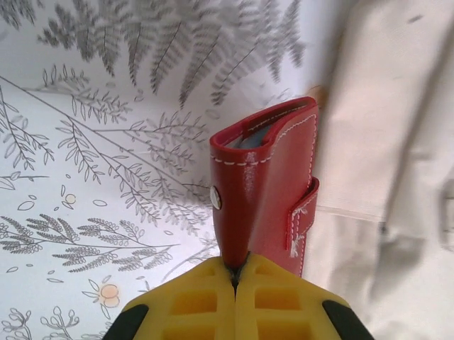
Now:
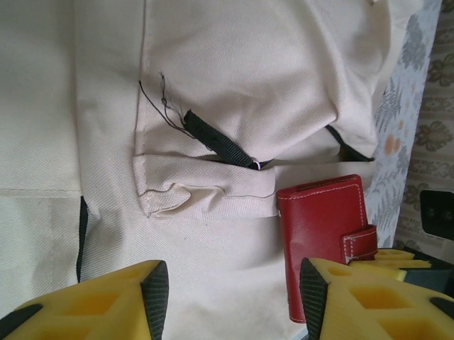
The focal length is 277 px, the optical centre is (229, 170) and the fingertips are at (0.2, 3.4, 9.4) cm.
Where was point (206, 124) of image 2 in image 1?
out of view
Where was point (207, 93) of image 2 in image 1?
out of view
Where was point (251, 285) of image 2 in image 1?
out of view
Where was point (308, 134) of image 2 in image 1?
out of view
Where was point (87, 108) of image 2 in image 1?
[420, 158]
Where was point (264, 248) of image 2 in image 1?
out of view
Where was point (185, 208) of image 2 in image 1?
out of view
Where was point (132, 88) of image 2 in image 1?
out of view
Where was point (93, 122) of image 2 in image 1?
[422, 170]
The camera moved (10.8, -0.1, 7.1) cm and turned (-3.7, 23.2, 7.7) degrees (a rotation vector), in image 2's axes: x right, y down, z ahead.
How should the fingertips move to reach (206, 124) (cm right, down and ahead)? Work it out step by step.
Same point in image 1: out of view, so can't triangulate
Depth ≈ 13.1 cm
Right of the camera = (x - centre x) × depth / focal length = (206 - 229) × 13.1 / 277 = -1.1 cm
Down from the camera = (y - centre y) × depth / focal length = (124 - 170) × 13.1 / 277 = -2.2 cm
From the fingertips = (right, down, depth) - fingertips = (-1.1, -2.2, 13.1) - (0.2, 3.4, 9.4) = (-1.3, -5.6, 3.7) cm
Between the fingers? no
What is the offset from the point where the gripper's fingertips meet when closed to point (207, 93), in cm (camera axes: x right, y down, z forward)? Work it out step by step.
Same point in image 1: out of view, so can't triangulate
Depth ≈ 14.0 cm
Right of the camera = (x - centre x) × depth / focal length = (207 - 229) × 14.0 / 277 = -1.1 cm
Down from the camera = (y - centre y) × depth / focal length = (93 - 170) × 14.0 / 277 = -3.9 cm
From the fingertips = (right, down, depth) - fingertips = (-1.1, -3.9, 14.0) - (0.2, 3.4, 9.4) = (-1.3, -7.3, 4.6) cm
Between the fingers? no
